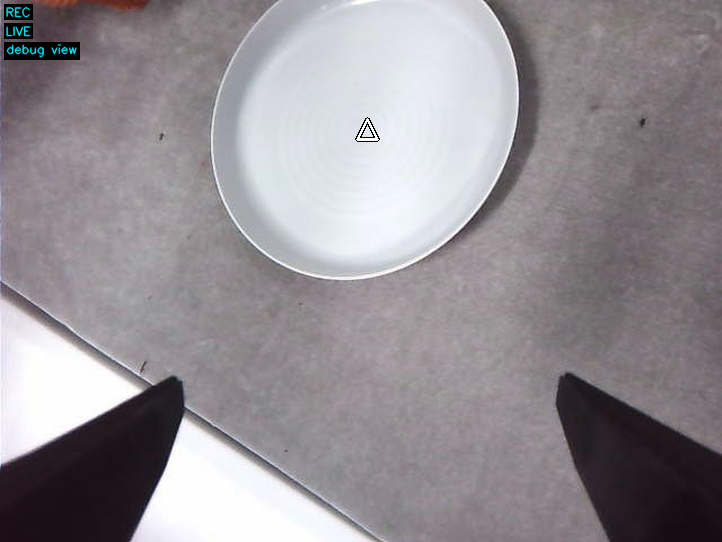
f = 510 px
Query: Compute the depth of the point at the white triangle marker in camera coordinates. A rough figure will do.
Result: Depth: 301 millimetres.
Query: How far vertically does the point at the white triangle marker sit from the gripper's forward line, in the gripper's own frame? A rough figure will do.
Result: Just 41 millimetres up.
